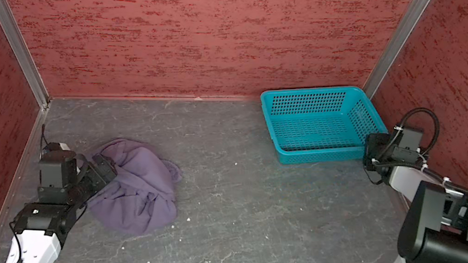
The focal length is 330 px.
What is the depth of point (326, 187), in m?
1.015
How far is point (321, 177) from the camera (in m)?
1.037
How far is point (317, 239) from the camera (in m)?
0.911
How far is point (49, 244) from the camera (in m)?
0.517
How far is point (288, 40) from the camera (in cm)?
107.1
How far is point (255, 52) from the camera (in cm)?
110.5
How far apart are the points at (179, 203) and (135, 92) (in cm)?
49.4
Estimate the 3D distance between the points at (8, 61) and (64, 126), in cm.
26.7
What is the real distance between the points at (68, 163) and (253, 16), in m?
0.696
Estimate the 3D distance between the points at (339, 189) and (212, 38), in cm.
60.5
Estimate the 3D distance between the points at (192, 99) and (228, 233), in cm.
53.6
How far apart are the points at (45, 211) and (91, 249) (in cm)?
37.5
